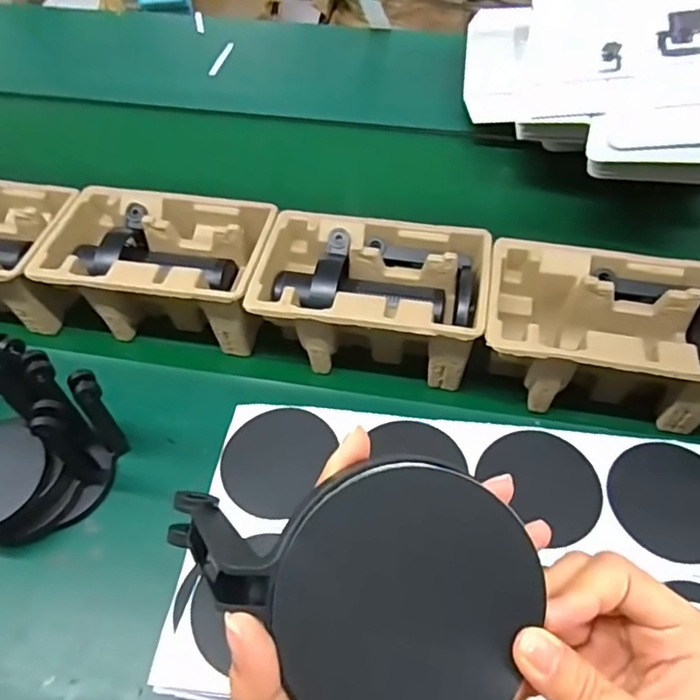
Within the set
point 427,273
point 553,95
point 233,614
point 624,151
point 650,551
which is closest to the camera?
point 233,614

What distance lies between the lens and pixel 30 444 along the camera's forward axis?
1.710 feet

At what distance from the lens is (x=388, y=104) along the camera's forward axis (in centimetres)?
105.5

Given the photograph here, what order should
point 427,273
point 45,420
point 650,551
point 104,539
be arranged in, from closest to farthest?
point 650,551, point 45,420, point 104,539, point 427,273

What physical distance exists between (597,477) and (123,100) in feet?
3.527

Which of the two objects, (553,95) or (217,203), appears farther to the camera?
(553,95)

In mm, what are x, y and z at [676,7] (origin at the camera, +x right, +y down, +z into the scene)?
(461, -484, 832)

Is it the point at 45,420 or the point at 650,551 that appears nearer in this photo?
the point at 650,551

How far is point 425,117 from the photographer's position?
972 millimetres

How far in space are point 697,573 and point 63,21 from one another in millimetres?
1563

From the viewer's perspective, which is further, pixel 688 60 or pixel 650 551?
pixel 688 60

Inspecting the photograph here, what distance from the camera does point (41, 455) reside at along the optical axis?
0.520 metres

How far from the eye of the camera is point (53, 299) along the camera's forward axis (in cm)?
67.2

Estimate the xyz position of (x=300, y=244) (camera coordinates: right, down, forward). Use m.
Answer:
(-0.054, -0.115, 0.650)

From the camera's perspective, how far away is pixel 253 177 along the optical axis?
118.6 cm

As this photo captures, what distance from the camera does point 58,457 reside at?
0.526 m

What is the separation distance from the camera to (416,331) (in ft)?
1.750

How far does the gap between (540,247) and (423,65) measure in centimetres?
64.5

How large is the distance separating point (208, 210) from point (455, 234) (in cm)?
27.1

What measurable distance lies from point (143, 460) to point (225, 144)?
76.5 cm

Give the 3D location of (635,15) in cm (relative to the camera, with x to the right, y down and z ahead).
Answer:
(41.0, -47.9, 84.7)

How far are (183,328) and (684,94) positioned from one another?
66.7 centimetres

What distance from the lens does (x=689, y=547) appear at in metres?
0.423
